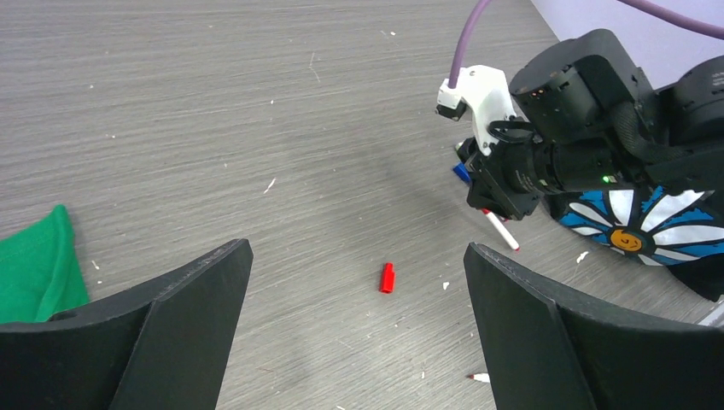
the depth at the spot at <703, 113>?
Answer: 8.7 in
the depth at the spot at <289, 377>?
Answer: 13.9 in
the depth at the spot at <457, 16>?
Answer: 27.0 in
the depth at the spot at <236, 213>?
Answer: 16.0 in
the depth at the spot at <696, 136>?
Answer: 8.8 in
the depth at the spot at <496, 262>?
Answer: 4.6 in
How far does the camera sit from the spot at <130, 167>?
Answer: 15.4 in
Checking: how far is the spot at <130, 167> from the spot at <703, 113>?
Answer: 19.2 in
